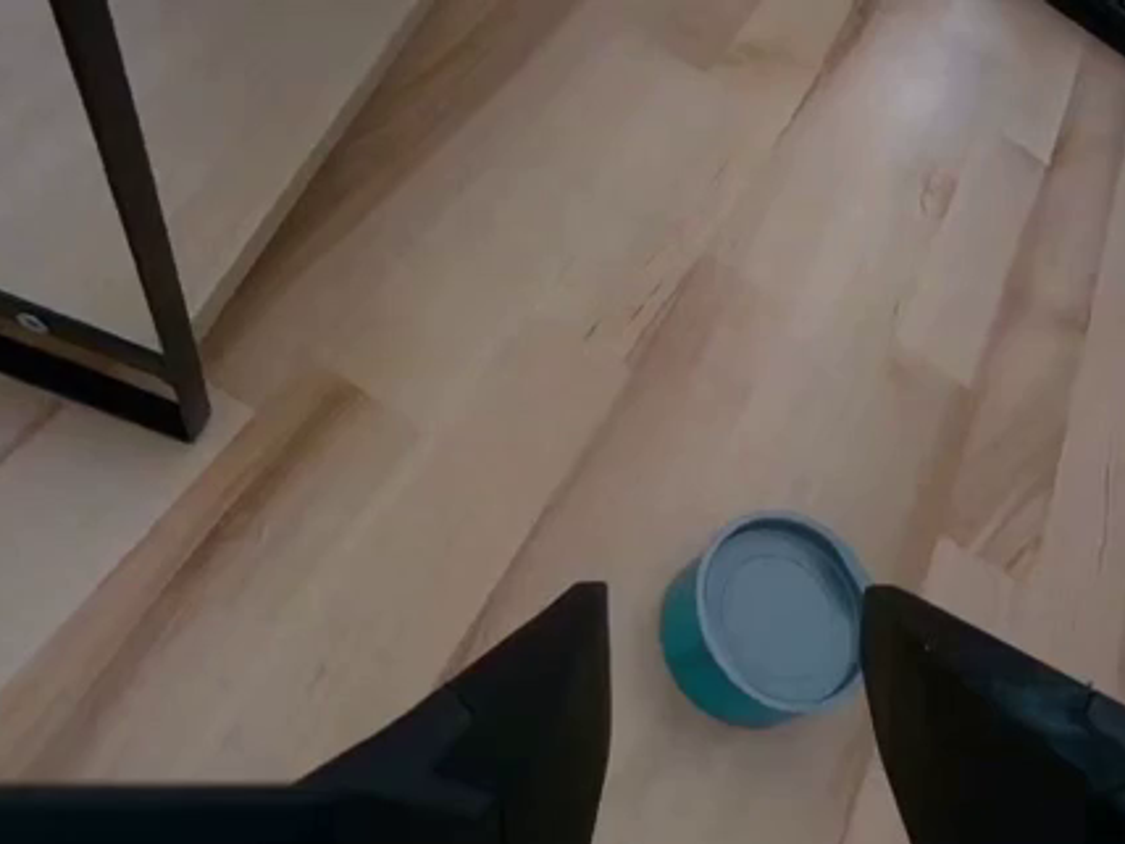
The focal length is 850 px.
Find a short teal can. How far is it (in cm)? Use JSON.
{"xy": [760, 606], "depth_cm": 27.5}
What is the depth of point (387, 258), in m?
0.310
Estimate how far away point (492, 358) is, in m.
0.308
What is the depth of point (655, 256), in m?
0.355
